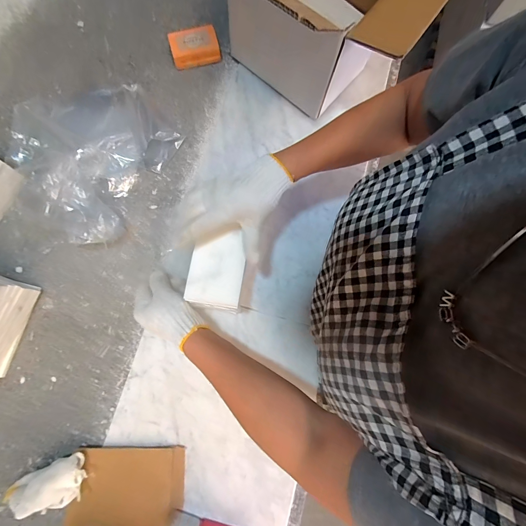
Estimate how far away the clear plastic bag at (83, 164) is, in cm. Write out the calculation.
Edges: (8, 145), (181, 145)
Physical size ≈ 30.6 cm
Size in the image = 181 − 8 = 173 px
Focal length ≈ 280 px
Depth = focal length × physical size ÷ size in the image = 280 × 30.6 ÷ 173 = 49.5 cm
